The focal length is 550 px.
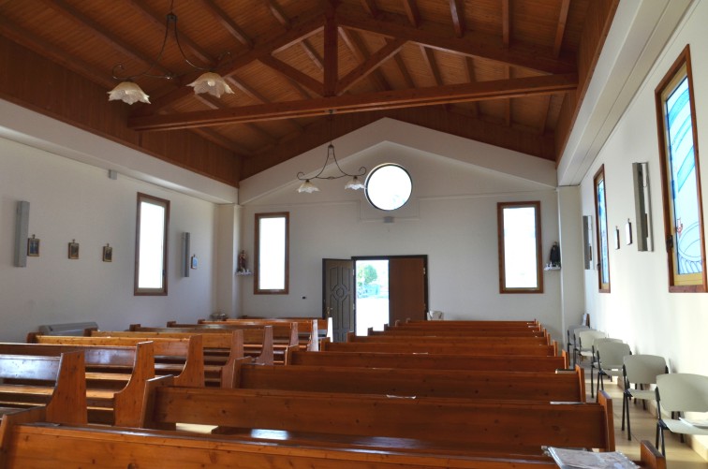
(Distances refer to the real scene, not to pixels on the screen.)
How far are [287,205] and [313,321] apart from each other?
4.09 metres

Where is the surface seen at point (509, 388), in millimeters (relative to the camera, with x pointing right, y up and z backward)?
(847, -839, -3014)

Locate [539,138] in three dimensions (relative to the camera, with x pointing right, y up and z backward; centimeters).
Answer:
(327, 170, -975)

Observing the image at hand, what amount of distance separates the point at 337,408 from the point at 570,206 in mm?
8223

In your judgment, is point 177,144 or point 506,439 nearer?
point 506,439

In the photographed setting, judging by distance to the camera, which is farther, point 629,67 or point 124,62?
point 124,62

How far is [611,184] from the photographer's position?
6719mm

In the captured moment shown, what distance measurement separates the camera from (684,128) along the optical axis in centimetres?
404

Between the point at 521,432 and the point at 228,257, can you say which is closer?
the point at 521,432

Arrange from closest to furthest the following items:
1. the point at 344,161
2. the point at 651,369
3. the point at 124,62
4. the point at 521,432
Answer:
the point at 521,432, the point at 651,369, the point at 124,62, the point at 344,161

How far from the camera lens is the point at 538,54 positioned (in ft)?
21.8

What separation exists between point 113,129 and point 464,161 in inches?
228

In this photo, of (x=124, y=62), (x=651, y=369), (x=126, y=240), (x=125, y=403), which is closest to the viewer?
(x=125, y=403)

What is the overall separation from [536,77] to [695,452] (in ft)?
14.0

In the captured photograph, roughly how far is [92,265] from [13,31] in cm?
317

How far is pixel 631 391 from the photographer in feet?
14.3

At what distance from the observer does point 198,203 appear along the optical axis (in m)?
10.4

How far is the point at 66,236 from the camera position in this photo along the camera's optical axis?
7.33 m

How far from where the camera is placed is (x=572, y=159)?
7816mm

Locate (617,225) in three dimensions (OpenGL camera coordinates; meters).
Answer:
(3.02, 0.11, -6.35)

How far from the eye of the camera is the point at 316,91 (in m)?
7.22

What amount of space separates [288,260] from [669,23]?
8.11 m

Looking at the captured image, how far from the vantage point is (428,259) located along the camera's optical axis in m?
10.3
